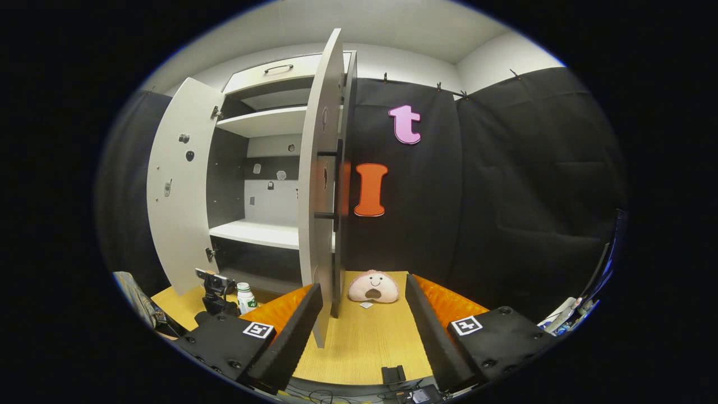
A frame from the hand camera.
Prompt: Find the distance between the point at column 207, row 186 and the camera. I need it in m. Digits only.
Response: 0.484

Prompt: How much distance lies between the point at column 207, row 186 and the point at column 482, row 267, point to point (m)? Digits only.
Response: 1.413

Prompt: quick q: the point at column 211, row 154 under 0.2 m from the cam? Write 1 for yes and 0 for no.
Response: 0

Prompt: How much more distant from the viewpoint is the point at column 451, row 150 than the point at column 273, row 191 (m)? Digits only.
Response: 0.139

Prompt: How far does the camera sit from the point at column 482, row 267 (m)? Digits only.
Response: 0.799

